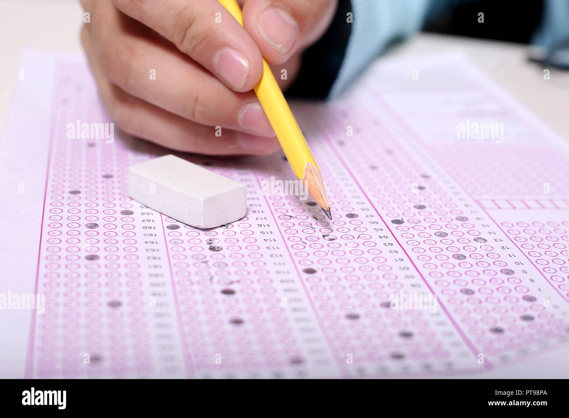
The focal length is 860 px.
Q: Find the true width of the rectangular eraser block near <187, 191>.
A: 1.7 centimeters
Q: I'd like the real length of the rectangular eraser block near <187, 191>, please.
A: 3.5 centimeters
Q: What's the distance from my viewpoint to the rectangular eraser block near <187, 191>?
A: 24.3 centimeters
